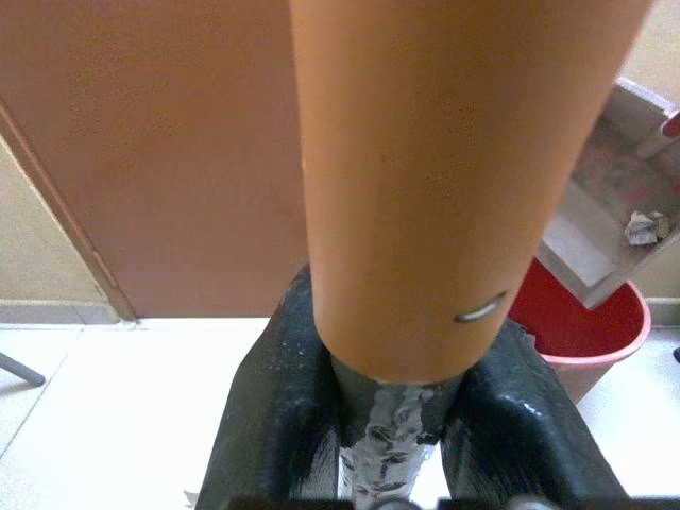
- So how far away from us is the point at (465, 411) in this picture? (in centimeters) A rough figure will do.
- Roughly 6 cm from the viewpoint.
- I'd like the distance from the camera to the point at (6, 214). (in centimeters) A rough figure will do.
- Maybe 89 cm.
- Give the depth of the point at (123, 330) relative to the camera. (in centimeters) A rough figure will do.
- About 104 cm.
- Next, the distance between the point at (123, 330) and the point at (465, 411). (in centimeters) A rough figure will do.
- Best guess: 114 cm.
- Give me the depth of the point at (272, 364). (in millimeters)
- 62 mm from the camera.
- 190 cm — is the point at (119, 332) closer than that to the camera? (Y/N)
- Y
